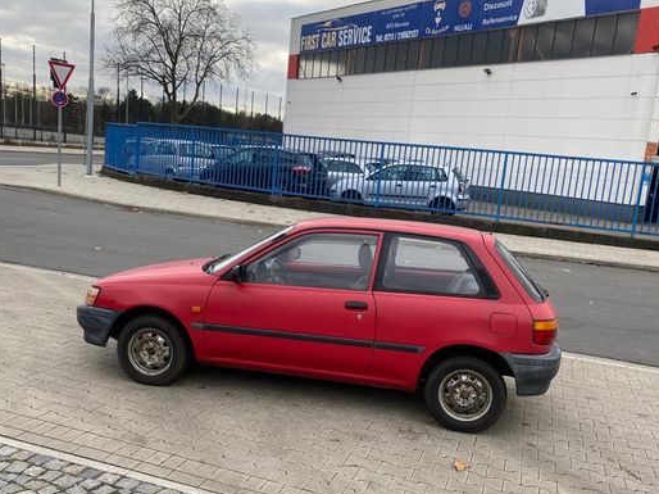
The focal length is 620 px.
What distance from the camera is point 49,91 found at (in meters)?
55.2

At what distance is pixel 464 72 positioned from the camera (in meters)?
31.7

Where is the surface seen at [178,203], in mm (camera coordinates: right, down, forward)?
(-4409, -1271, 18002)

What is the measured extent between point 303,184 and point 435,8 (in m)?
19.4

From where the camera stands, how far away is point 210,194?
19897mm

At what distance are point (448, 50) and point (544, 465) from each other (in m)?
31.4

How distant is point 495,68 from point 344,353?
2835cm

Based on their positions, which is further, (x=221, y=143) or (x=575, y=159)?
(x=221, y=143)

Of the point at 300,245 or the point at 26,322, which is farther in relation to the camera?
the point at 26,322

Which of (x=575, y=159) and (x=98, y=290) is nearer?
(x=98, y=290)

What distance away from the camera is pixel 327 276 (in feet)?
15.5

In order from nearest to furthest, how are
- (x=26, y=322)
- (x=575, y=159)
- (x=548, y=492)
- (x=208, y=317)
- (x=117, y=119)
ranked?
(x=548, y=492)
(x=208, y=317)
(x=26, y=322)
(x=575, y=159)
(x=117, y=119)

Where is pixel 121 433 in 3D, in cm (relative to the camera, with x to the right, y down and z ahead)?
(-137, 122, 400)

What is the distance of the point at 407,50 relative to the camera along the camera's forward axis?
35.3 metres

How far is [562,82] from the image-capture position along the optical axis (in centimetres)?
2720

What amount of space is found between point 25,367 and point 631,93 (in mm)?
25272

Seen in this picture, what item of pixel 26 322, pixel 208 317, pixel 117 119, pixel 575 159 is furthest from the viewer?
pixel 117 119

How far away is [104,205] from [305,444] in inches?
567

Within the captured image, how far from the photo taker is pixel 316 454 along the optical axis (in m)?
3.93

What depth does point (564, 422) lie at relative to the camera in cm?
482

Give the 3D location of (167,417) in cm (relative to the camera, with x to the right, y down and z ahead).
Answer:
(-114, 120, 429)

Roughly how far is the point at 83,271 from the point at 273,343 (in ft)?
17.0

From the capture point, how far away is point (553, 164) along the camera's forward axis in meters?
16.8
